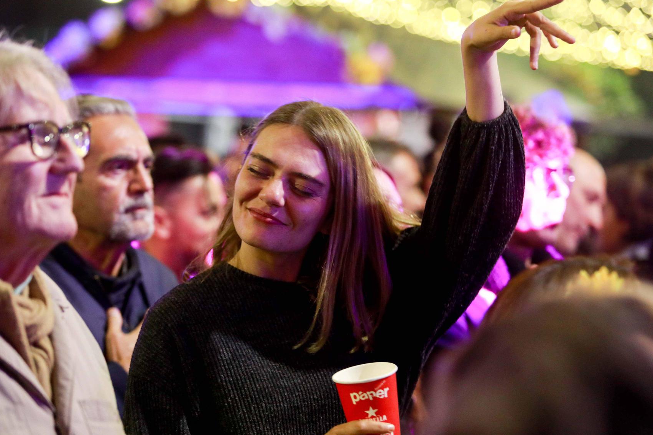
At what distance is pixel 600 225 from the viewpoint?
4224 mm

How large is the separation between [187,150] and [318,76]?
670cm

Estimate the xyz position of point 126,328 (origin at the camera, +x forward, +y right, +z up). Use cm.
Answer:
(289, -81, -45)

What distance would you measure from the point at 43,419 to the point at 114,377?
79 centimetres

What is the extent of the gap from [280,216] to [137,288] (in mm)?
1277

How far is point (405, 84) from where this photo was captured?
11782 millimetres

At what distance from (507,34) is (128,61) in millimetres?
8822

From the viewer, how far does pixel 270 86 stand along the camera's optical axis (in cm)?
1051

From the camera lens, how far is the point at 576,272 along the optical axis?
89.2 inches

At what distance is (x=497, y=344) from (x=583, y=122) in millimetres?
11537

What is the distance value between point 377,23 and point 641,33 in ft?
13.5

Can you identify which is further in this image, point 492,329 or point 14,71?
point 14,71

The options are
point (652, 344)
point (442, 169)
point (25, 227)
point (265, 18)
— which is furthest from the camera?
point (265, 18)

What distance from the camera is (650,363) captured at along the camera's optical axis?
904mm

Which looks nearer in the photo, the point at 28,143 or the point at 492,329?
the point at 492,329

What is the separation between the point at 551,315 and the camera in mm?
975

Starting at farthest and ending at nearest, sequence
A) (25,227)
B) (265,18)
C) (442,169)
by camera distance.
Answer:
(265,18), (442,169), (25,227)

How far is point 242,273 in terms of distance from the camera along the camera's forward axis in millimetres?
2086

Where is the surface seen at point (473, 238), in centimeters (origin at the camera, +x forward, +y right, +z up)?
(196, 40, -6)

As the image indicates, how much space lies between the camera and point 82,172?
10.3 ft

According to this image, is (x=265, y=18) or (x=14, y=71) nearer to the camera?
(x=14, y=71)

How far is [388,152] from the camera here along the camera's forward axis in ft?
19.4

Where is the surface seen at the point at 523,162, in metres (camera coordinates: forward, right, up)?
(1.98, 0.54, 0.15)
